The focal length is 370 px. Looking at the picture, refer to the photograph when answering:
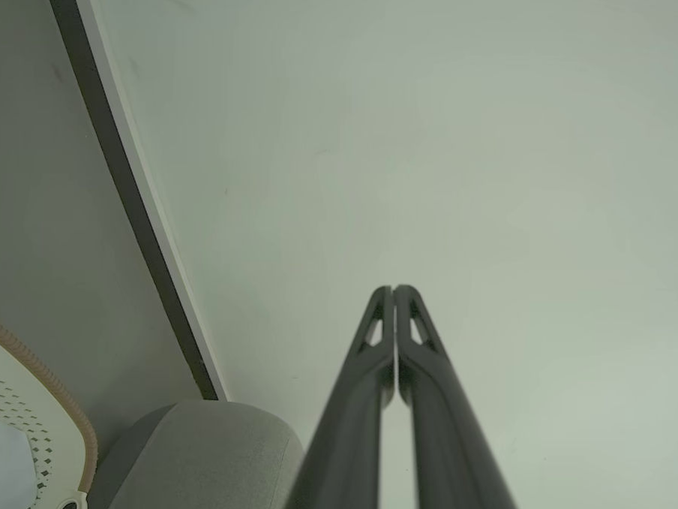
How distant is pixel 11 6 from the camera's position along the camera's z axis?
0.513 metres

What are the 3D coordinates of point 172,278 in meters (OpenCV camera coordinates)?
(-0.340, 0.049, 0.795)

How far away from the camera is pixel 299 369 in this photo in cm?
91.4

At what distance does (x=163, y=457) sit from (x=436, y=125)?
698 millimetres

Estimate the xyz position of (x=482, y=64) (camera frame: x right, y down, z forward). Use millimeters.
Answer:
(213, -283, 524)

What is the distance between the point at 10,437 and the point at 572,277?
35.43 inches

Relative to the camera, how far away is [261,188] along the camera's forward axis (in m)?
0.681

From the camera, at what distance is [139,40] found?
584 mm

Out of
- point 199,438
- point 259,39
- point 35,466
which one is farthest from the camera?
point 199,438

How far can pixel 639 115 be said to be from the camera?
517 millimetres

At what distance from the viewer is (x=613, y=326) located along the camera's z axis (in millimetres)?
717

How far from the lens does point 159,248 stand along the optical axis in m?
0.772

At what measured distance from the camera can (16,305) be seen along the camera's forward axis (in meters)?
0.532

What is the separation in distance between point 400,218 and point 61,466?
1.942ft

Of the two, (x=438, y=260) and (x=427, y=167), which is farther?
(x=438, y=260)

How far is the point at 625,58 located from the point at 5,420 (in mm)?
942

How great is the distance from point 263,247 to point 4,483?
47.9 centimetres

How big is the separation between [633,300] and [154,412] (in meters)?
0.981

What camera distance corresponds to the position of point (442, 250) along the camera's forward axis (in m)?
0.689

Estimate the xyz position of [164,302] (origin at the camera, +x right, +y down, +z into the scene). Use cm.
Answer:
(-37.8, 10.7, 84.3)

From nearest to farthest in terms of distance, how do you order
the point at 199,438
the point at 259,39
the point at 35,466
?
the point at 35,466 < the point at 259,39 < the point at 199,438

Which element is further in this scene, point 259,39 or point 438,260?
point 438,260

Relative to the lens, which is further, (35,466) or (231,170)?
(231,170)
